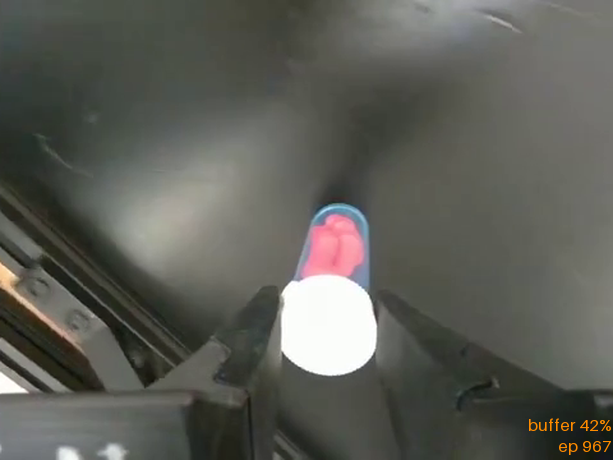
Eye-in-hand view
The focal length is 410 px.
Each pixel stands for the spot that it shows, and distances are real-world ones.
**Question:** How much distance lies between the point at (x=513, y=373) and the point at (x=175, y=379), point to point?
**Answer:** 51 millimeters

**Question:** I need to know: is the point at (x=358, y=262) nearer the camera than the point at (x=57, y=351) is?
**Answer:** Yes

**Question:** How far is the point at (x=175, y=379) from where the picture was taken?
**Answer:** 60 millimeters

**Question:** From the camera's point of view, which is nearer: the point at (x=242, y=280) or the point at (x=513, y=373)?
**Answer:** The point at (x=513, y=373)

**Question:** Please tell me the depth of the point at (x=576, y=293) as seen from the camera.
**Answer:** 187 millimeters

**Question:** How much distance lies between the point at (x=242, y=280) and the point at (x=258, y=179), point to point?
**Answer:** 50 millimeters

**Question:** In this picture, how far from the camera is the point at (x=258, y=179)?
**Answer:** 166 millimeters

